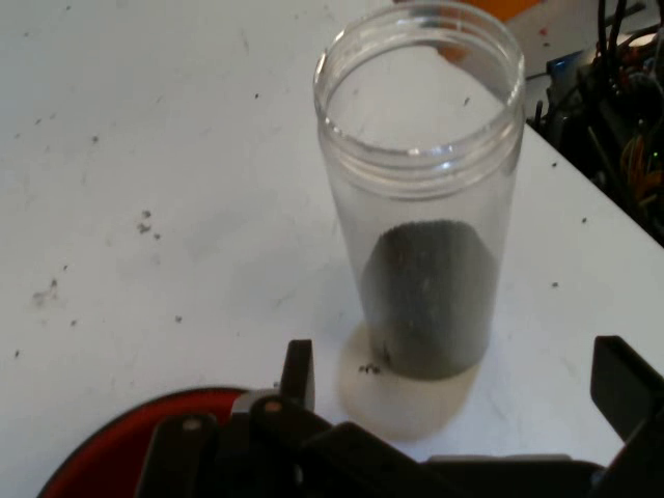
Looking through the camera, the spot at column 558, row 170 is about 0.38 metres away.
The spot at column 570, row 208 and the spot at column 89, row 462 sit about 0.28 metres from each other.
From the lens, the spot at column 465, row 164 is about 0.18 metres away.
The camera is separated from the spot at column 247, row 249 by 0.39 metres.
